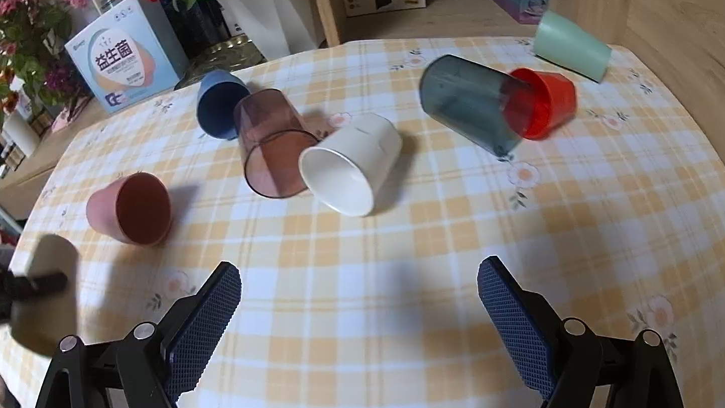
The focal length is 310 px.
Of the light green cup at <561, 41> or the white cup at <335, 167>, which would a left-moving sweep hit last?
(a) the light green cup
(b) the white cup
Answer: b
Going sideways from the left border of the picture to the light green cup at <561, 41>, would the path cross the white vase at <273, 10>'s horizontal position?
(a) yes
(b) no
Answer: a
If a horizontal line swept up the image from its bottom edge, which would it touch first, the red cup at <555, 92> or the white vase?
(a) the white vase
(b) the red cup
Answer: b
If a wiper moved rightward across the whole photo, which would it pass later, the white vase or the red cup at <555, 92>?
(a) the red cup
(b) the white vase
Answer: a
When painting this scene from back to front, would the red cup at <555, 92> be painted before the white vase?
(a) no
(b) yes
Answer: a
